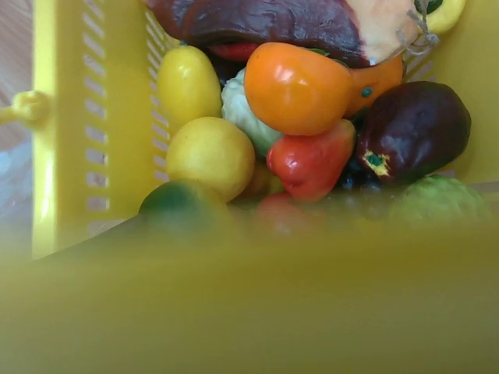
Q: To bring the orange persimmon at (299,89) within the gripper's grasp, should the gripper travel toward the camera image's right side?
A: Yes
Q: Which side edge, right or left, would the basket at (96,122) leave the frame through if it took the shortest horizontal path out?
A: Left
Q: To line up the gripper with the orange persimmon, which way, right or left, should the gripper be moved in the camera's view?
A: Right
